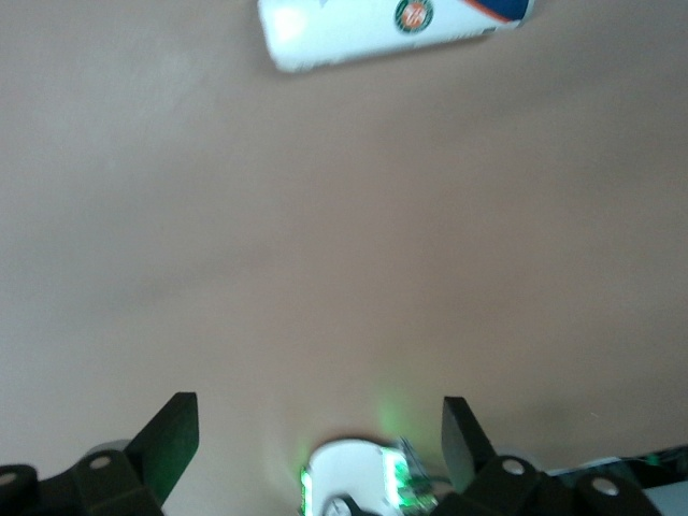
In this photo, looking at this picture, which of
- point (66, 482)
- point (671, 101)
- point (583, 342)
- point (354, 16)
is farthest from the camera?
point (583, 342)

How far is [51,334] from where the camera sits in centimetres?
57.5

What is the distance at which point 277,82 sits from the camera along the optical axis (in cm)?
41.1

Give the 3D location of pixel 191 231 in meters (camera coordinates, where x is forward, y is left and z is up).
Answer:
(0.495, 0.185, 0.037)

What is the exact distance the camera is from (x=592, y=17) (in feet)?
1.26

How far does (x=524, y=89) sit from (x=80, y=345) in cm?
65.1

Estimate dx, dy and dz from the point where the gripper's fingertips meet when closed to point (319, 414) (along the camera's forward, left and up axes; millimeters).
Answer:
(496, 33, -179)

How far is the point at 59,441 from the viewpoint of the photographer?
0.69 metres

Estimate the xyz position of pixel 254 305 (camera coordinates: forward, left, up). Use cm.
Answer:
(55.1, 12.3, -5.7)

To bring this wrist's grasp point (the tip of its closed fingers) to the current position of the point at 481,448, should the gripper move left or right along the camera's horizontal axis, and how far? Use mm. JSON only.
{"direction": "right", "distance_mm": 48}

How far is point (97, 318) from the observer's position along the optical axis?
1.841 ft

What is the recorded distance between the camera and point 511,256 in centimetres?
51.5

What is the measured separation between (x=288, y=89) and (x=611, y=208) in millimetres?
388

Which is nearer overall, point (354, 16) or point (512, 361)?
point (354, 16)

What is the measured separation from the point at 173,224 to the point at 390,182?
0.26m

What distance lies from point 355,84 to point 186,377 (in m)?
0.47

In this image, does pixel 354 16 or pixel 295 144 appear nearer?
pixel 354 16

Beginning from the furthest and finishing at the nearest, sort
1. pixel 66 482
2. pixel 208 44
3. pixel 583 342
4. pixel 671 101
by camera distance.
pixel 583 342 > pixel 671 101 > pixel 208 44 > pixel 66 482

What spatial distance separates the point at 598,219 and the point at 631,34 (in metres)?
0.19

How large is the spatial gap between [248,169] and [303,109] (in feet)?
0.29

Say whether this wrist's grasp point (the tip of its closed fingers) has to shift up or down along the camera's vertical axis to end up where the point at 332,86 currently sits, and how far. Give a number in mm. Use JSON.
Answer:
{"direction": "up", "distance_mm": 237}

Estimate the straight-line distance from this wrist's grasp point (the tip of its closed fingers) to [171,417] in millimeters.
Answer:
58

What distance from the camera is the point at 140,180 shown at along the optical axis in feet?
1.51

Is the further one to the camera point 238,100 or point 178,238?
point 178,238

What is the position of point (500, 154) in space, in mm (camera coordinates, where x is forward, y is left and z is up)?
(449, -165, 117)

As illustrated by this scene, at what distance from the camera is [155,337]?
1.894 feet

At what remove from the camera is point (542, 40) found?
39.3 centimetres
